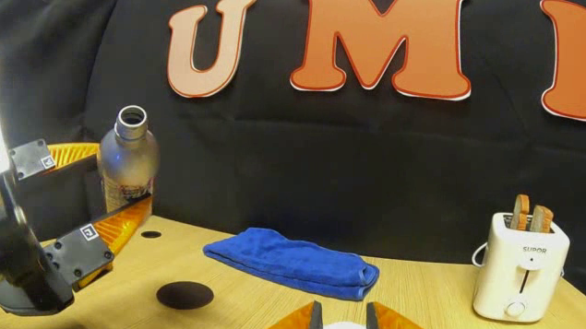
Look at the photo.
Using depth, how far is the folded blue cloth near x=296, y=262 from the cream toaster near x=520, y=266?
Straight line: 41 centimetres.
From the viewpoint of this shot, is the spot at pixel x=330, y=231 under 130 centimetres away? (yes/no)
Yes.
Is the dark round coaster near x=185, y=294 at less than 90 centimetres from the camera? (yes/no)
Yes.
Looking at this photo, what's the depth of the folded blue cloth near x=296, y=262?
56 centimetres, roughly.
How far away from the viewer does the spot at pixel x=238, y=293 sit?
Estimated at 47 centimetres.
